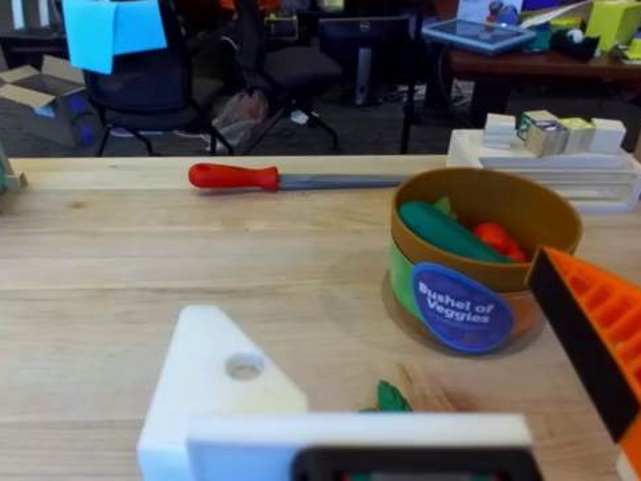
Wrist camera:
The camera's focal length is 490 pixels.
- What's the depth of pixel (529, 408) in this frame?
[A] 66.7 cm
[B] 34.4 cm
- B
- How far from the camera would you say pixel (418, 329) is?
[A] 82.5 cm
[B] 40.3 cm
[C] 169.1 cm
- B
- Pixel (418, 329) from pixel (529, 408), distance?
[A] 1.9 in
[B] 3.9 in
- B
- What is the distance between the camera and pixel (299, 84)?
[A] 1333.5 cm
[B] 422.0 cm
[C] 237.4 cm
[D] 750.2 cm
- C
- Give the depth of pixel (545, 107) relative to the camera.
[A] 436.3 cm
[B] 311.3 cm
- B
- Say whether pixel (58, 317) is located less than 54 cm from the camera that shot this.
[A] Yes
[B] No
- A
